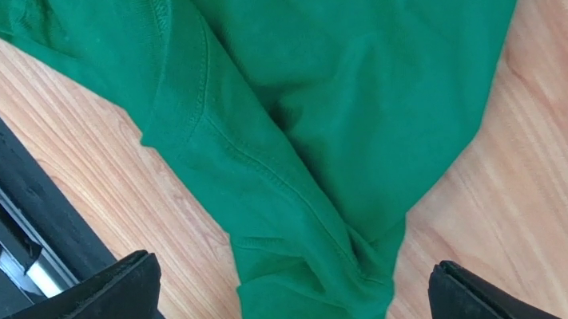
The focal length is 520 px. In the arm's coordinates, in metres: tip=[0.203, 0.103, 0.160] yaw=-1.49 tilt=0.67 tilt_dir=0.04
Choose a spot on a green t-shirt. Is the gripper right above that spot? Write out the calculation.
Green t-shirt: at (290, 45)
Spot straight below the gripper: (290, 206)
Gap right in the picture ≈ 0.002 m
Gap up in the picture ≈ 0.075 m
Picture right, in the arm's axes = (cos(yaw), sin(yaw)) = (cos(-1.49), sin(-1.49)) = (0.081, -0.997)
Picture up, in the arm's axes = (-sin(yaw), cos(yaw)) = (0.997, 0.081)
Move = gap right × picture right + gap up × picture up = 0.002 × (0.081, -0.997) + 0.075 × (0.997, 0.081) = (0.075, 0.004) m
Goal = tip + move = (0.203, 0.103) + (0.075, 0.004) = (0.278, 0.107) m
Distance to move = √(0.075² + 0.004²) = 0.075 m
Lined up (within 0.02 m)? 0.075 ≥ 0.02, so no
